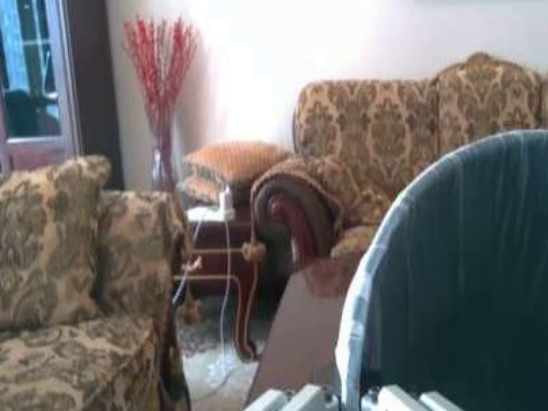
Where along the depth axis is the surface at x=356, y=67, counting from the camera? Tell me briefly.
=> The surface at x=356, y=67 lies at roughly 258.9 centimeters from the camera.
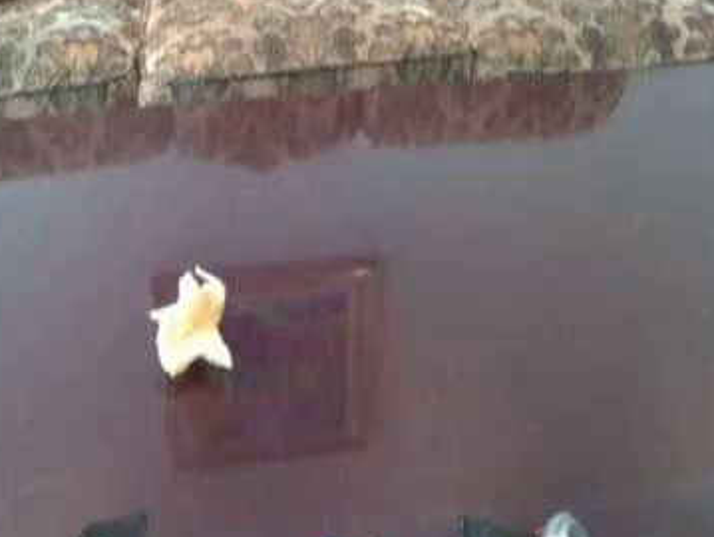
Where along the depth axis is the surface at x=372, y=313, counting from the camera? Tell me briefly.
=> The surface at x=372, y=313 lies at roughly 44.3 centimeters from the camera.
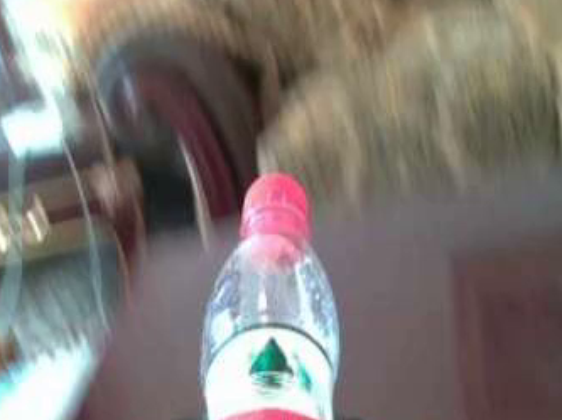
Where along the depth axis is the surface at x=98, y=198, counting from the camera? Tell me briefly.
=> The surface at x=98, y=198 lies at roughly 121.9 centimeters from the camera.
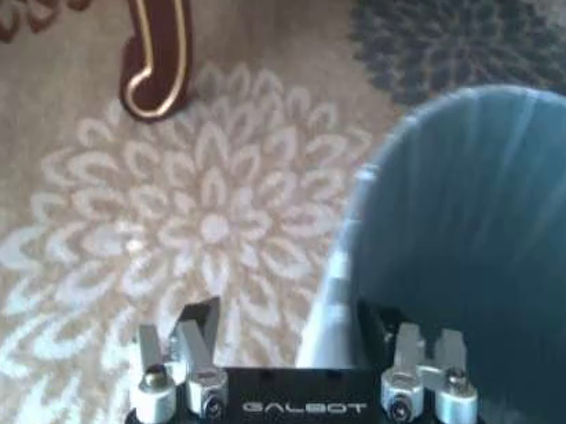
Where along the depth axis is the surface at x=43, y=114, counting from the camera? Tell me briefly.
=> The surface at x=43, y=114 lies at roughly 59.6 centimeters from the camera.
